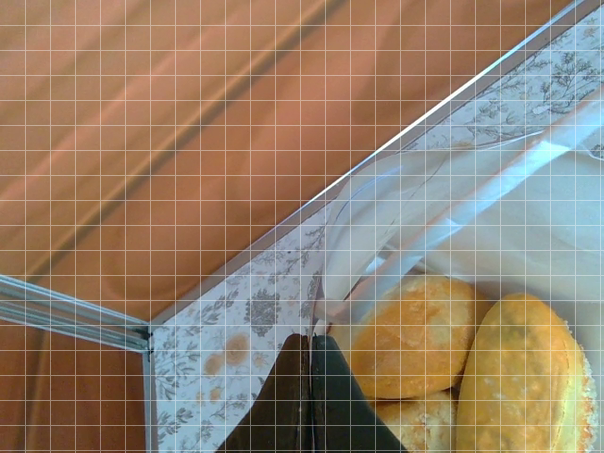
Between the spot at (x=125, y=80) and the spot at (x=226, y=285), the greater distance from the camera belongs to the spot at (x=226, y=285).
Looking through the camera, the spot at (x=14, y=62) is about 323 millimeters away.
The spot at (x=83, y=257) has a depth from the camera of 493 millimeters.
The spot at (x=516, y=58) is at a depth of 444 millimeters.
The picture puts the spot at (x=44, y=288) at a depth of 508 millimeters.
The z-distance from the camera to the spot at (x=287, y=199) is 535 millimeters.
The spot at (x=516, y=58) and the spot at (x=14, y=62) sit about 533 millimeters from each other.
